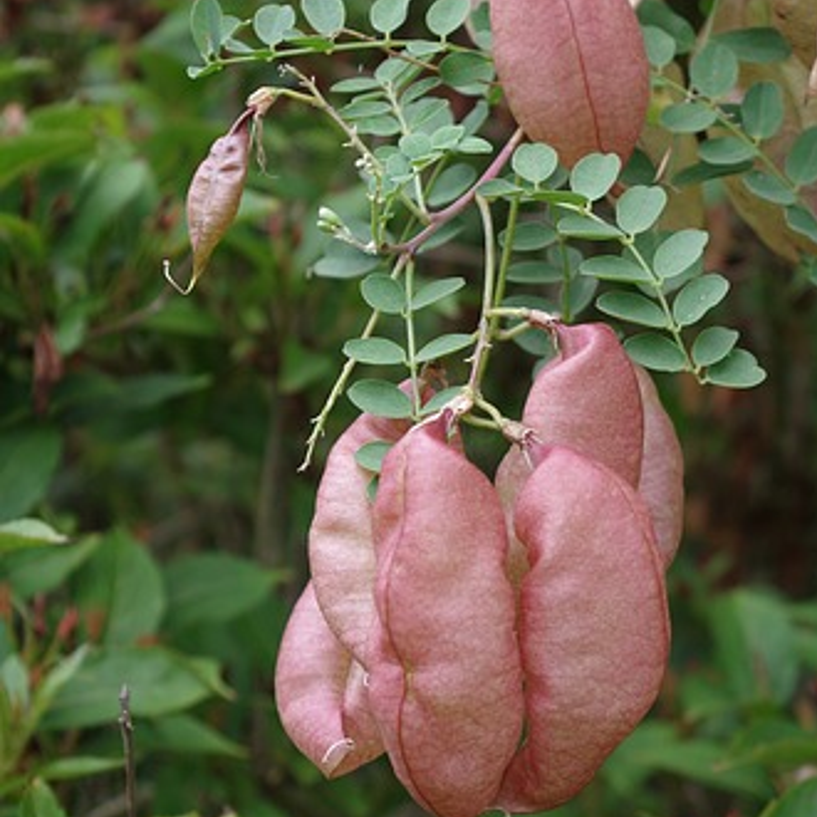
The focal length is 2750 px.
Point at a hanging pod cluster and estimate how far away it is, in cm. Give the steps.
Position in the image: (493, 592)
Edge pixels: (335, 776), (642, 375)
Span in pixels = sqrt((642 - 335)^2 + (776 - 375)^2) = 505 px
Actual span ≈ 8.0 cm
Distance = focal length * actual span / span in pixels = 2750 * 8.0 / 505 = 43.6 cm
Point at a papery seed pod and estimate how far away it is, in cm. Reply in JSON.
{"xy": [444, 627], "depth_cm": 42.6}
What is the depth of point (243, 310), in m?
0.75
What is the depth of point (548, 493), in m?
0.43
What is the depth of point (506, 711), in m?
0.43
